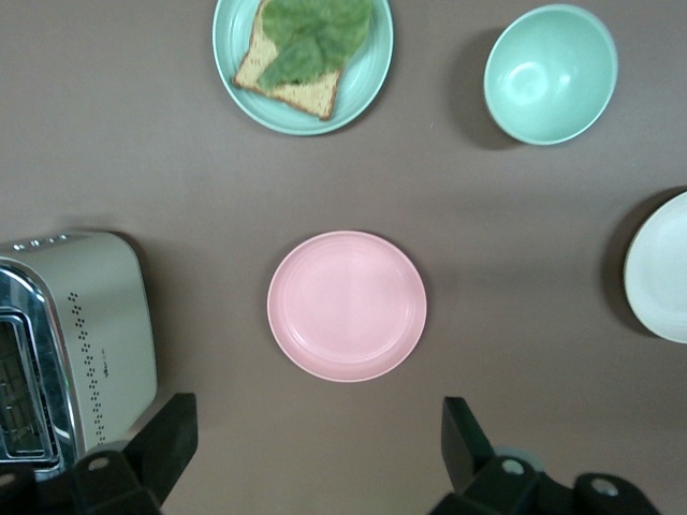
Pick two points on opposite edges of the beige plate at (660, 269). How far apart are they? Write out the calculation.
True size ≈ 14.9 cm
Edge pixels: (655, 211), (655, 334)
Size in the image = 334 − 211 = 123 px
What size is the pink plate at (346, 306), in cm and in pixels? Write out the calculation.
True size ≈ 20.2 cm
Edge pixels: (267, 306), (426, 306)
Size in the image = 426 − 267 = 159 px
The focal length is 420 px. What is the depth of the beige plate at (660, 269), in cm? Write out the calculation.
Distance from the camera = focal length × true size / size in the image = 420 × 14.9 / 123 = 50.9 cm
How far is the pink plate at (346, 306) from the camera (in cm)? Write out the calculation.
Distance from the camera = focal length × true size / size in the image = 420 × 20.2 / 159 = 53.4 cm
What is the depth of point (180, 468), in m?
0.14
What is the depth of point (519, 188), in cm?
50.3
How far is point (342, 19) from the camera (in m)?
0.44
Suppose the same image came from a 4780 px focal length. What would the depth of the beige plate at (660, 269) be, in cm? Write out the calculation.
Distance from the camera = focal length × true size / size in the image = 4780 × 14.9 / 123 = 579.0 cm
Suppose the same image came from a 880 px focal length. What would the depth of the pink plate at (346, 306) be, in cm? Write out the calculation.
Distance from the camera = focal length × true size / size in the image = 880 × 20.2 / 159 = 111.8 cm
